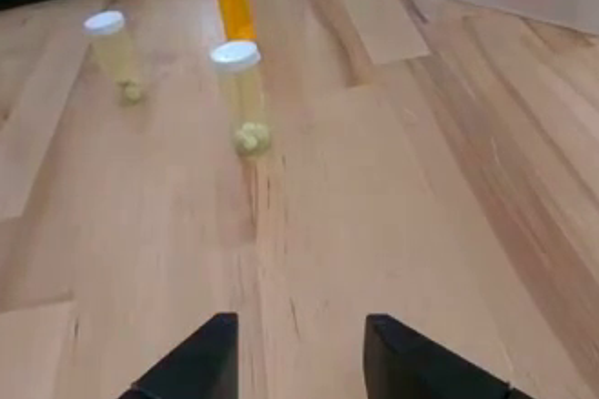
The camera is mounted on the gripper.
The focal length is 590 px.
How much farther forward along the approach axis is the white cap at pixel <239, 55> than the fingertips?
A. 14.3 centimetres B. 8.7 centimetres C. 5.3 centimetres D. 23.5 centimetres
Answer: D
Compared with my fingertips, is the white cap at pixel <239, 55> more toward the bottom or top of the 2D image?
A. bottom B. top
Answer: B
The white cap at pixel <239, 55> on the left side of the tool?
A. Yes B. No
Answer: A
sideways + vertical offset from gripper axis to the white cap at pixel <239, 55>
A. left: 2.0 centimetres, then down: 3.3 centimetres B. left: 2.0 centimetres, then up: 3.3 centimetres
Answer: B
